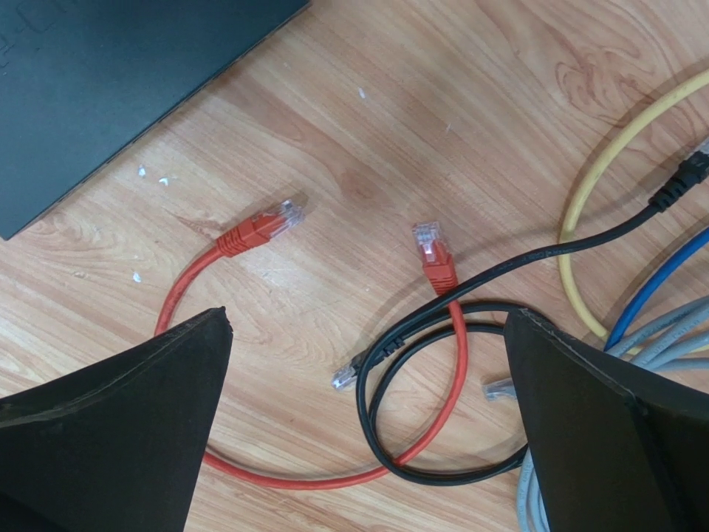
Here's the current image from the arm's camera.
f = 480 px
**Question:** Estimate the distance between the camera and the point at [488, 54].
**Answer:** 20.1 centimetres

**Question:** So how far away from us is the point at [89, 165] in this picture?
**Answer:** 18.9 centimetres

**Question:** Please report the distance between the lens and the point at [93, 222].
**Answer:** 22.5 centimetres

